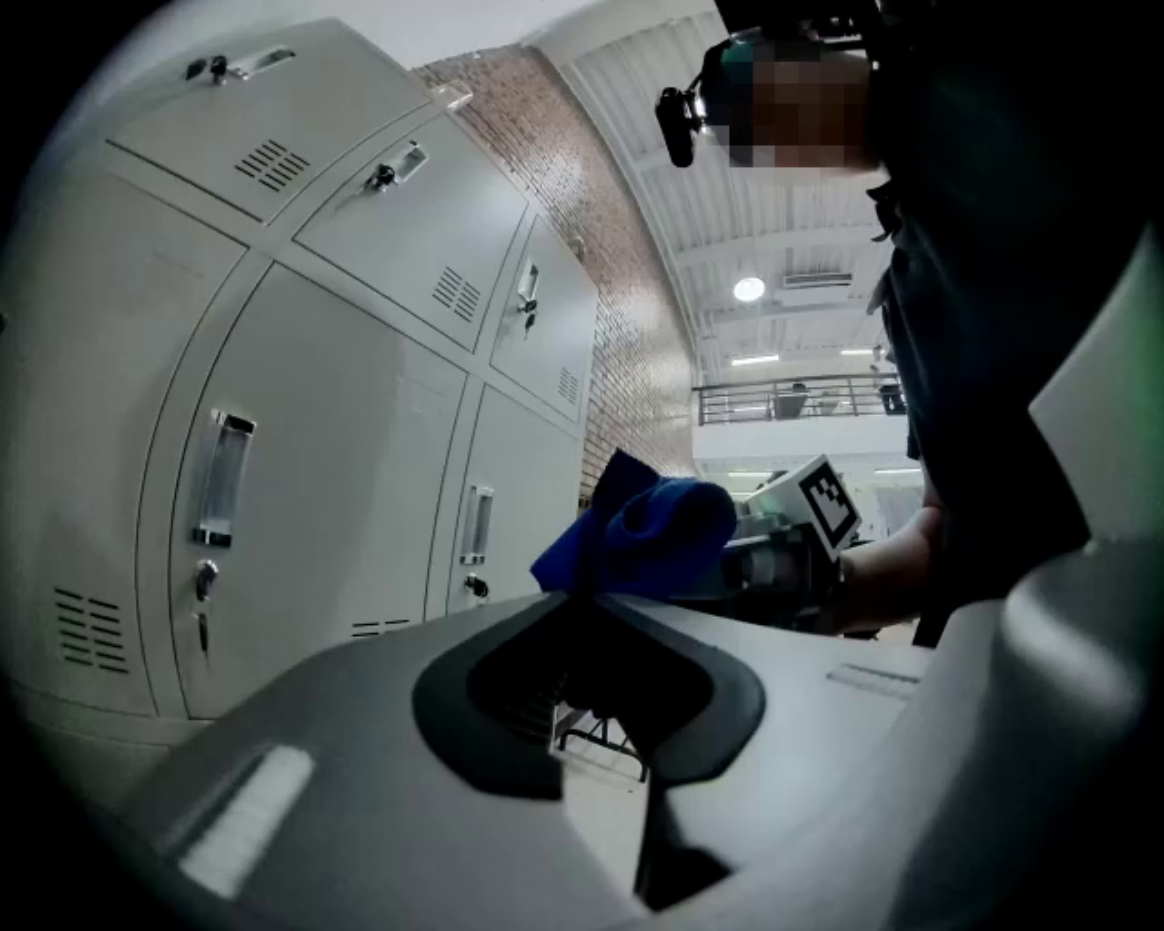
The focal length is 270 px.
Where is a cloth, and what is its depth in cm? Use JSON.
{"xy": [648, 535], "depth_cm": 11.5}
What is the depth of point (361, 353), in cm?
22.6
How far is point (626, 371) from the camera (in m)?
2.113
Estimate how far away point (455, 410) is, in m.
0.333
